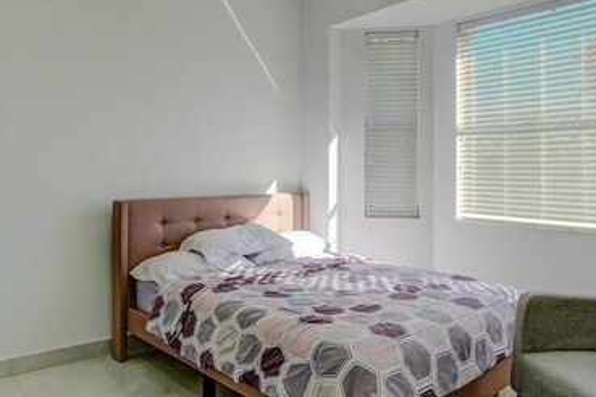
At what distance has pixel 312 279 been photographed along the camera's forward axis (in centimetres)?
290

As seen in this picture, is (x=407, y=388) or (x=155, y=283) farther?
(x=155, y=283)

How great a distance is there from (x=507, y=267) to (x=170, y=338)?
2.39 meters

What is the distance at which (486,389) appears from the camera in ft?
7.55

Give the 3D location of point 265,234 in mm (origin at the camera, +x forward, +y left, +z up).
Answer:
(3491, 227, -250)

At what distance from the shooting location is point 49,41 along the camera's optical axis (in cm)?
303

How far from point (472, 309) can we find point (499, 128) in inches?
71.7

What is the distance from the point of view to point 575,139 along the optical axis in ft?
10.7

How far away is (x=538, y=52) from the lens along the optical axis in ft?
11.2

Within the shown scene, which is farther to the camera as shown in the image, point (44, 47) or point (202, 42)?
point (202, 42)

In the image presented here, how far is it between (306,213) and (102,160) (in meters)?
1.73

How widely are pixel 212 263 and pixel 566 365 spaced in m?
2.00

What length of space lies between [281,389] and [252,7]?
3094 millimetres

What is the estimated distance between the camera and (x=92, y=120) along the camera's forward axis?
10.6 ft

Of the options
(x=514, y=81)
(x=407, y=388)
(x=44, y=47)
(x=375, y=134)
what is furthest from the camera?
(x=375, y=134)

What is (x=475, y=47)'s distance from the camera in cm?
377

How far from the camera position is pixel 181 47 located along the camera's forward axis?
3.60m

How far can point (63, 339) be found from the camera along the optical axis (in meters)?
3.21

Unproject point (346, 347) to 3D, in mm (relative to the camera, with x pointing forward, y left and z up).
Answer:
(1852, -178, -546)

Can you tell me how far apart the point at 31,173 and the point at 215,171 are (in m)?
1.29

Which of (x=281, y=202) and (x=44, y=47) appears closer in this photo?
(x=44, y=47)

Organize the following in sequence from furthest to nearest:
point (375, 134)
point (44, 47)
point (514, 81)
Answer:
point (375, 134) > point (514, 81) > point (44, 47)

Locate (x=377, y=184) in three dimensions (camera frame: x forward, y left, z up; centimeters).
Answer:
(420, -67, 12)
